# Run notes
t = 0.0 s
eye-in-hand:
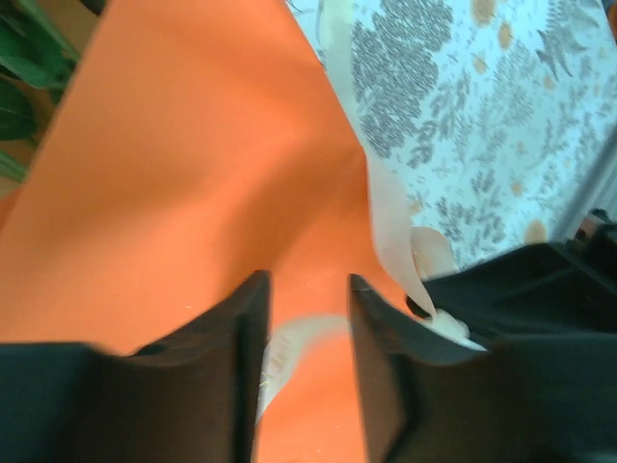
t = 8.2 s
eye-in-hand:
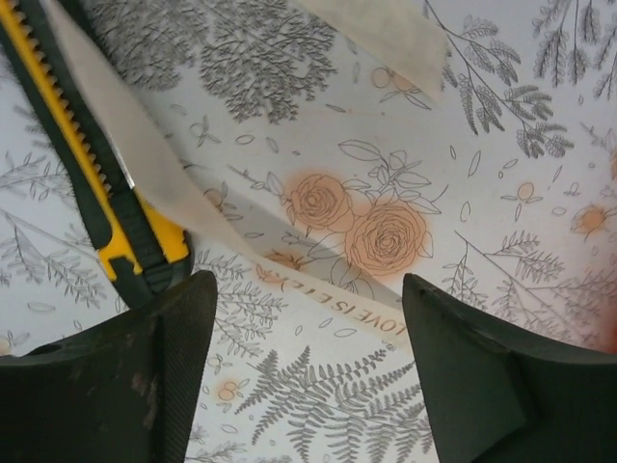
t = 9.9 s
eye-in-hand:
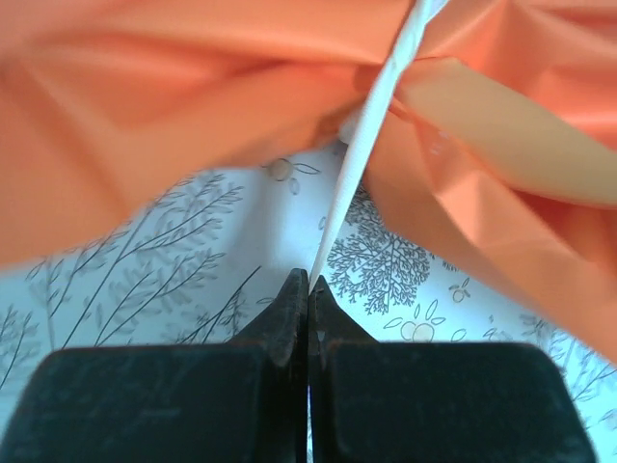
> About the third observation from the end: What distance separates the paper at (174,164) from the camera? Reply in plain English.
The distance between the lens and the paper at (174,164) is 17.6 centimetres.
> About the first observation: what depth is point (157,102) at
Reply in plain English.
Point (157,102) appears at a camera distance of 16.5 centimetres.
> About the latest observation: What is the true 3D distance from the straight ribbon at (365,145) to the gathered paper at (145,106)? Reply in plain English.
The estimated distance from the gathered paper at (145,106) to the straight ribbon at (365,145) is 7.3 centimetres.
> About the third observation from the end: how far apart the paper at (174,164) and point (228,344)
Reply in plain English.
The vector from the paper at (174,164) to point (228,344) has a length of 12.0 centimetres.
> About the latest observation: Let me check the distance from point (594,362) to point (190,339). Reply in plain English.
Measured in 3D, the distance from point (594,362) to point (190,339) is 19.5 centimetres.
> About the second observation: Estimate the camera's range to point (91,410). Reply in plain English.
Point (91,410) lies at roughly 6.6 centimetres from the camera.
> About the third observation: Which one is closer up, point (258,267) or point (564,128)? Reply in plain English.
Comparing point (258,267) and point (564,128), the smaller distance from the camera belongs to point (564,128).
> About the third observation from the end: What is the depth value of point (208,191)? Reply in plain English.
Measured from the camera, point (208,191) is 18.9 centimetres away.
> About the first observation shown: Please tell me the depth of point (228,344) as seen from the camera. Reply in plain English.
Along the camera's viewing axis, point (228,344) is 7.9 centimetres out.
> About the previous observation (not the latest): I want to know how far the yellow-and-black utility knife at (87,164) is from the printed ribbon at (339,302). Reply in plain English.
The actual distance between the yellow-and-black utility knife at (87,164) and the printed ribbon at (339,302) is close to 13.5 centimetres.
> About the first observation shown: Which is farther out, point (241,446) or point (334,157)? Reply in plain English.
Of point (241,446) and point (334,157), the one sitting further away is point (334,157).
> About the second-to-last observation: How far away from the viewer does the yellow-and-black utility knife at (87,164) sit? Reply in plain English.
The camera sees the yellow-and-black utility knife at (87,164) at a depth of 14.5 centimetres.
